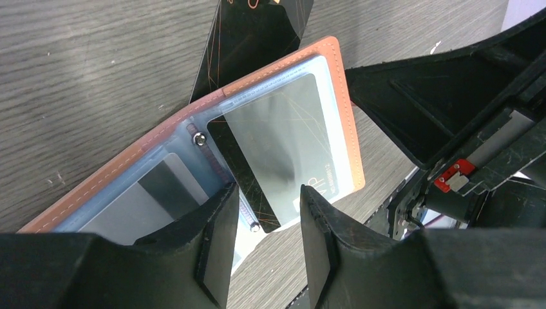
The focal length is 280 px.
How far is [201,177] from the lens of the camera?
12.8 cm

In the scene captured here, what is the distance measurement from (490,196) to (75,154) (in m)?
0.402

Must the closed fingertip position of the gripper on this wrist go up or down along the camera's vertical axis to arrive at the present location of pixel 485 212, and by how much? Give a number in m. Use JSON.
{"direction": "down", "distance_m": 0.049}

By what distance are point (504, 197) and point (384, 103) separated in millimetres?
255

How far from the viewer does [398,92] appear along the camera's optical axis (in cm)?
16.2

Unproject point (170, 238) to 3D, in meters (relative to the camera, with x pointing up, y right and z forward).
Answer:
(-0.022, -0.028, 0.074)

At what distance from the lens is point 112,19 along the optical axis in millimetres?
94

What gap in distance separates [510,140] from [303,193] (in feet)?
0.307

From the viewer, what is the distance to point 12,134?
0.280 ft

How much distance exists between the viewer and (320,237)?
0.082 meters

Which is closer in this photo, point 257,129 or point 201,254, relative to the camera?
point 201,254

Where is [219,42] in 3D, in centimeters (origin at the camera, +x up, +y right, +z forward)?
(5.0, -2.4, 12.3)

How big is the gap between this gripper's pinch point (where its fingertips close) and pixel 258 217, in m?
0.020

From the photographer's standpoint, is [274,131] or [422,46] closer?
[274,131]

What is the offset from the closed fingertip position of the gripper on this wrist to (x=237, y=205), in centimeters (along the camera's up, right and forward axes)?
(-0.7, -1.5, -1.1)

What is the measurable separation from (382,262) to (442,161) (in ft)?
0.408

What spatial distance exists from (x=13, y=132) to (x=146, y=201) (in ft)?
0.157

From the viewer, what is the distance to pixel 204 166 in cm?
12.8

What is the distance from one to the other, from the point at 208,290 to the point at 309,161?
9.0 centimetres

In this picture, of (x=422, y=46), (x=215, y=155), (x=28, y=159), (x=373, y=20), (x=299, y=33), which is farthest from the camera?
(x=422, y=46)

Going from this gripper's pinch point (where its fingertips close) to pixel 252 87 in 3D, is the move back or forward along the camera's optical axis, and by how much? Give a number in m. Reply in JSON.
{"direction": "back", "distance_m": 0.024}

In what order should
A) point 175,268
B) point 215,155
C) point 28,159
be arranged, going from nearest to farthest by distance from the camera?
point 175,268 < point 28,159 < point 215,155

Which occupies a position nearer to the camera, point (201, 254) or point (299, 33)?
point (201, 254)

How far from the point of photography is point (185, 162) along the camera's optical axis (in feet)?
0.397

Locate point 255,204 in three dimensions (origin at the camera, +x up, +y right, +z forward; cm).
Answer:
(-2.7, -1.0, 15.3)

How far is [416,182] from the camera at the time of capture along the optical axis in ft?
1.189

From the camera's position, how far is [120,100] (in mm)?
103
